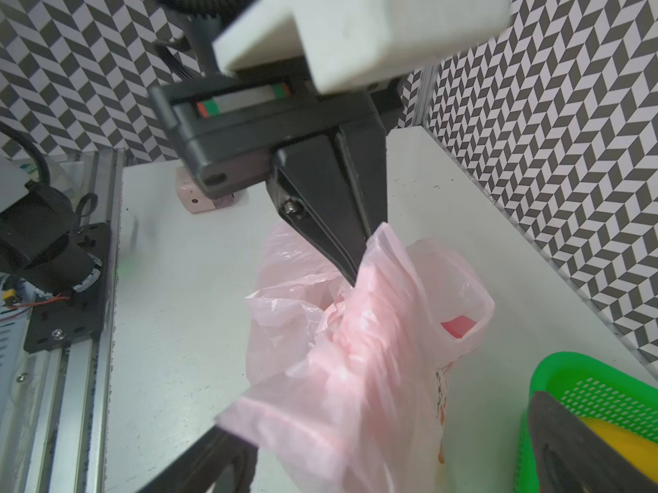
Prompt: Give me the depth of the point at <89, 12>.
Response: It's 535 millimetres away.

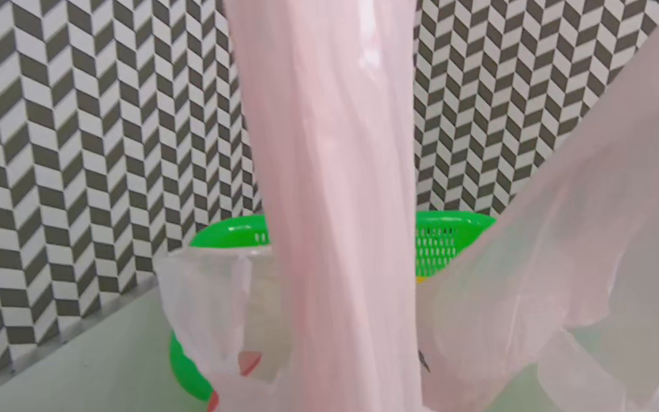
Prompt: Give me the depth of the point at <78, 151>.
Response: It's 597 millimetres away.

